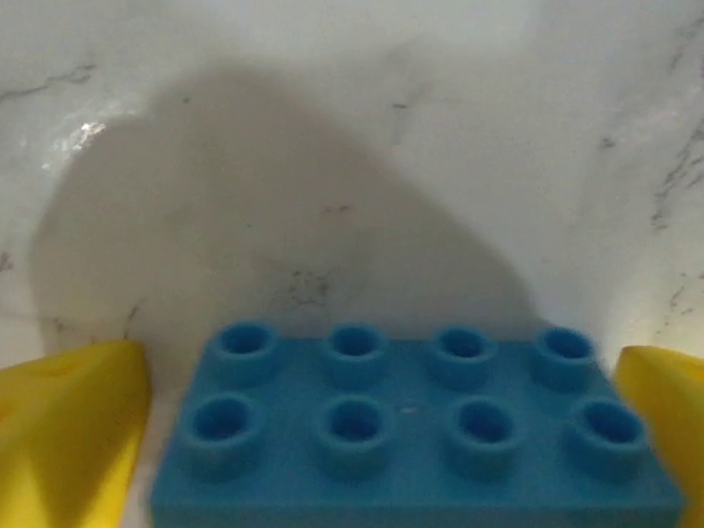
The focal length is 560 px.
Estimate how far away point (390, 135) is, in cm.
7.9
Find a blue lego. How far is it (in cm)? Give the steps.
Position in the image: (435, 447)
Edges: (174, 432), (644, 432)
Span in the image = 644 - 174 = 470 px
Physical span ~ 6.0 cm
Depth = focal length * physical span / span in the image = 560 * 6.0 / 470 = 7.1 cm
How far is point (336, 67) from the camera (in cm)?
7.5
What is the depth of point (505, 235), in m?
0.085
